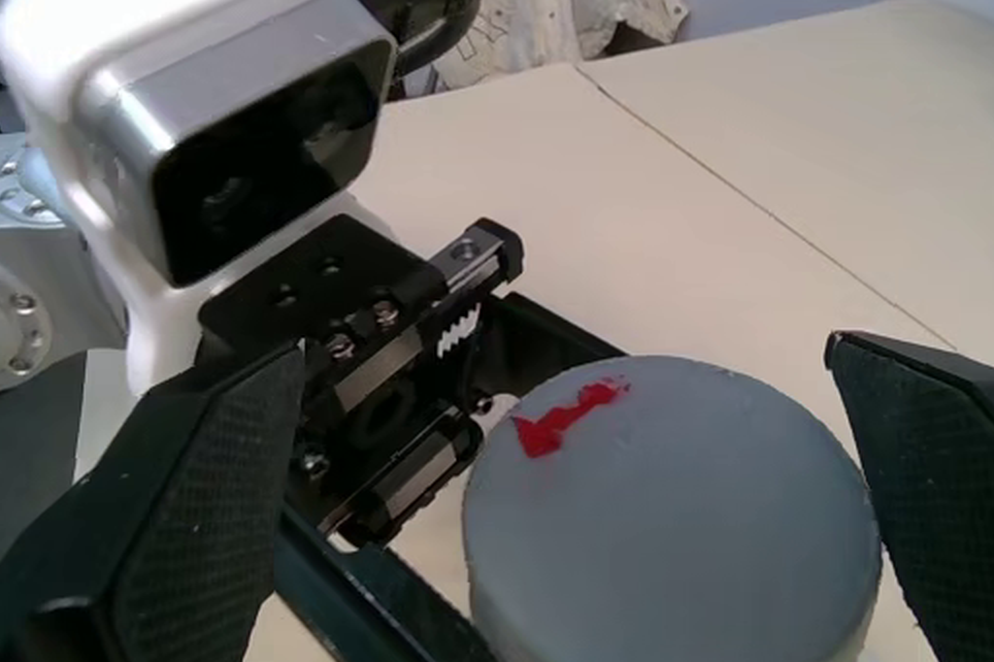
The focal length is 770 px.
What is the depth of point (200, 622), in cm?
6.7
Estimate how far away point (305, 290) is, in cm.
13.5
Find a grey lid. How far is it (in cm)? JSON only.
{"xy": [670, 563], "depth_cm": 8.2}
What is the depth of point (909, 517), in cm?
8.2
